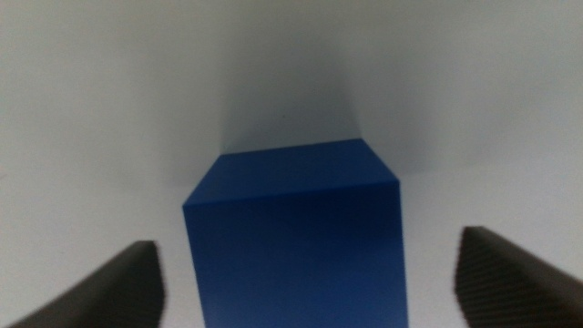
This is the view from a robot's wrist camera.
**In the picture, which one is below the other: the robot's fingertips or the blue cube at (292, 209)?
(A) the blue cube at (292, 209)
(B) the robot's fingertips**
B

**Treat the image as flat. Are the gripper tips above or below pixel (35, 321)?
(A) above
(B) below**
A

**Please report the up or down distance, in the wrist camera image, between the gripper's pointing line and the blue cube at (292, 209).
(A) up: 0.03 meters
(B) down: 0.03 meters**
A

